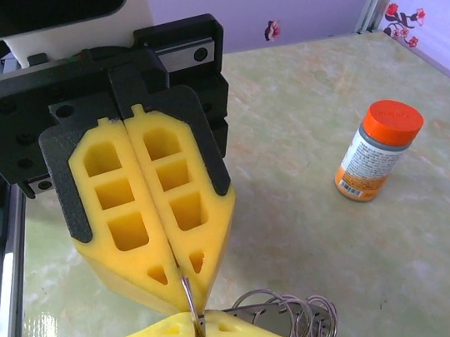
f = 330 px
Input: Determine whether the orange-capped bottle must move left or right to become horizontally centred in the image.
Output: Left
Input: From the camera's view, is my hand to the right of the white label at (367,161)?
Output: Nope
